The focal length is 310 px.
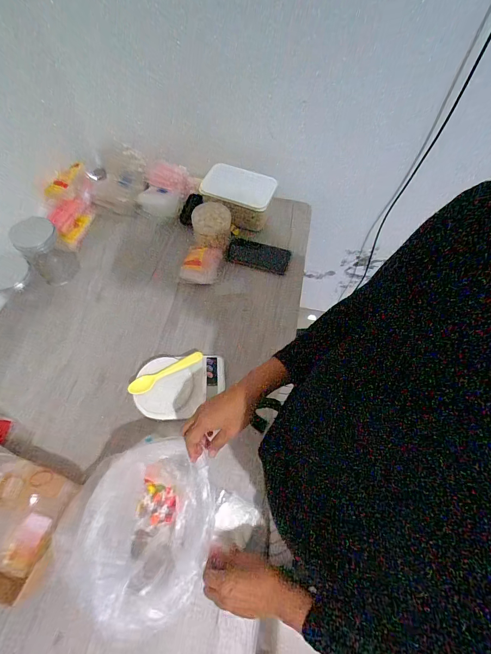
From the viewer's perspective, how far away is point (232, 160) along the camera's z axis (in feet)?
2.547

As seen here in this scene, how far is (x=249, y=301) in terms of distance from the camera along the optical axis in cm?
75.0

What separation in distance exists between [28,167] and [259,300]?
61.4 centimetres

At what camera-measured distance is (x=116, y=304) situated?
731 mm

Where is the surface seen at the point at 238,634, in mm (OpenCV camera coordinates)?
(-10, 472, 469)

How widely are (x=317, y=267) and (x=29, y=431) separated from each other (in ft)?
3.306

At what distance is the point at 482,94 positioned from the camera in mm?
688

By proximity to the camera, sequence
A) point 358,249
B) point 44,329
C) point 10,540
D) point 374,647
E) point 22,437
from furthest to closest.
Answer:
point 358,249, point 44,329, point 22,437, point 10,540, point 374,647

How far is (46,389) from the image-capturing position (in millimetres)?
632

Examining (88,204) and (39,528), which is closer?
(39,528)

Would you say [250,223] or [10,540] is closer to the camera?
[10,540]

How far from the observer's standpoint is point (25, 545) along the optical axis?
0.498m

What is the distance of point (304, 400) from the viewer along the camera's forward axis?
450 millimetres

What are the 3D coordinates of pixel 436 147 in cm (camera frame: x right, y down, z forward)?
(48.9, -46.0, 78.1)

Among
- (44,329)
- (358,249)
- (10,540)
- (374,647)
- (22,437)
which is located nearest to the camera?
(374,647)

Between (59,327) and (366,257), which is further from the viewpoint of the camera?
(366,257)

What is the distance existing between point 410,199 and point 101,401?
999mm

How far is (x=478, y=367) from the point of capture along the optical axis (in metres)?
0.346

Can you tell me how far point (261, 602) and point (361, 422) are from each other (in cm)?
27.8

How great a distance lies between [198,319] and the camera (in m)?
0.740

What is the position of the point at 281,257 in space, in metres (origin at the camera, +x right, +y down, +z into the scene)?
(0.094, -0.182, 0.793)

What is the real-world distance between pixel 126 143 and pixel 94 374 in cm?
55.2

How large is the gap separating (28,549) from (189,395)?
1.147 ft
